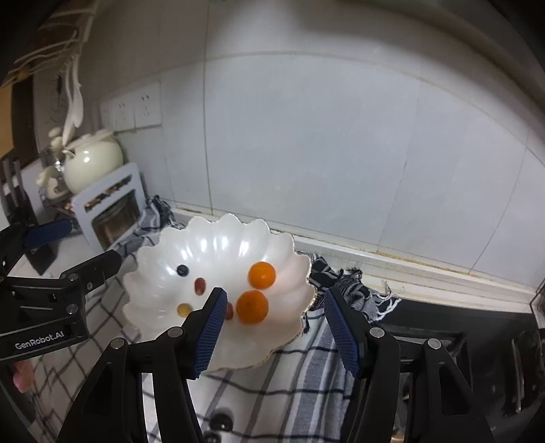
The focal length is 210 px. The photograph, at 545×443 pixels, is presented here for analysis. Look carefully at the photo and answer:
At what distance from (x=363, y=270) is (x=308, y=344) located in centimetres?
18.6

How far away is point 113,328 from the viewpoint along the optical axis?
0.787 ft

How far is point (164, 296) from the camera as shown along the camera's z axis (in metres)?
0.294

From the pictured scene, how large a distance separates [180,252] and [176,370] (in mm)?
327

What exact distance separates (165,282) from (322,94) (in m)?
0.378

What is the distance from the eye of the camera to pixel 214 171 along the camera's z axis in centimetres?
36.7

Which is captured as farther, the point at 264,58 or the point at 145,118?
the point at 145,118

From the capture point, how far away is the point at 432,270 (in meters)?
0.329

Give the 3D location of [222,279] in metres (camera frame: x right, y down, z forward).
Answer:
(-0.090, 0.077, 0.344)

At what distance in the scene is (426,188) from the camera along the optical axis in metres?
0.265

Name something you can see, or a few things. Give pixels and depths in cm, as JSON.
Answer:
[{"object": "white scalloped dish", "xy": [217, 245], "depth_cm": 37.6}, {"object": "checked cloth", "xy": [272, 392], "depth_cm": 20.7}]

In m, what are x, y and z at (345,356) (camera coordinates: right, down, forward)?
(0.029, 0.051, 0.074)

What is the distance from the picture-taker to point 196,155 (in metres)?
0.356

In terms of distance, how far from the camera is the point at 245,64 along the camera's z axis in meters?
0.236

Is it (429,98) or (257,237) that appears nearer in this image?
(429,98)

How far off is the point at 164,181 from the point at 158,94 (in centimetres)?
19.8

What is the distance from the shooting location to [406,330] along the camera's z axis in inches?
9.04

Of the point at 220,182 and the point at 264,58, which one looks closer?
the point at 264,58
